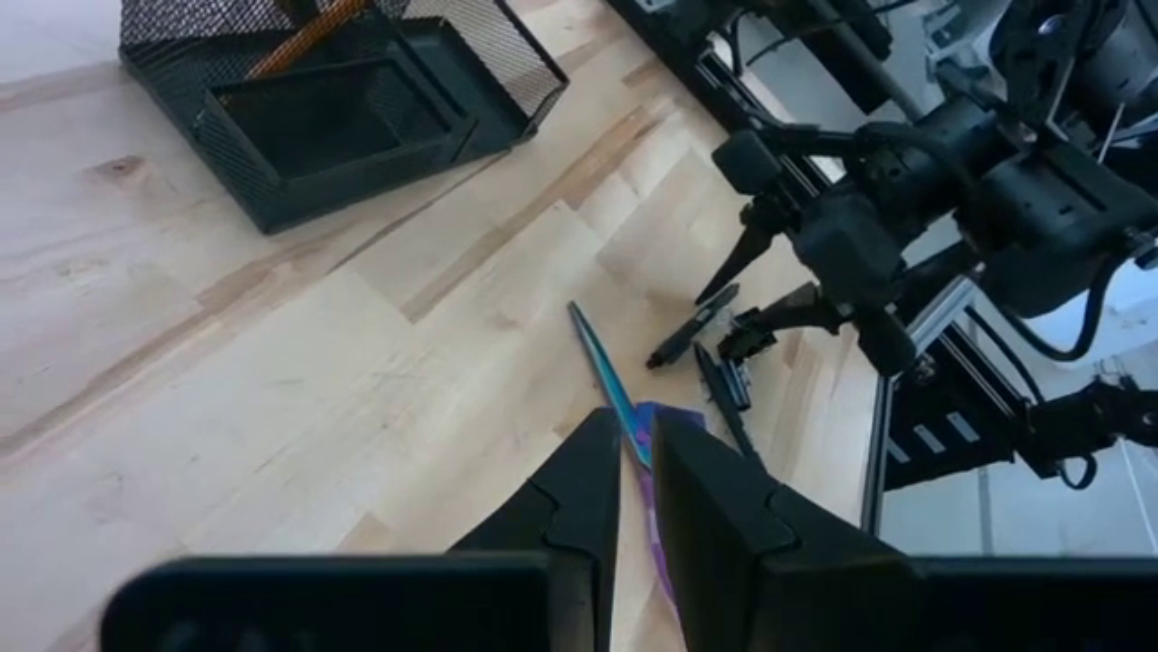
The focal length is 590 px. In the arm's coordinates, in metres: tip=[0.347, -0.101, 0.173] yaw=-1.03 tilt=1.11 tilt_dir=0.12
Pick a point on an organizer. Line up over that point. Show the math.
Organizer: pixel (332, 98)
Spot straight below the gripper: (327, 581)
Offset right in the image ≈ -0.060 m
Offset up in the image ≈ 0.226 m
Image right, in the arm's axes = (cos(yaw), sin(yaw)) = (cos(-1.03), sin(-1.03)) = (0.515, -0.857)
Image up, in the arm's axes = (-sin(yaw), cos(yaw)) = (0.857, 0.515)
Move = offset right × image right + offset up × image up = -0.060 × (0.515, -0.857) + 0.226 × (0.857, 0.515) = (0.163, 0.168) m
Target = tip + move = (0.347, -0.101) + (0.163, 0.168) = (0.510, 0.067) m
Length of the move = √(0.163² + 0.168²) = 0.234 m
Lined up already (within 0.02 m)? 0.234 ≥ 0.02, so no
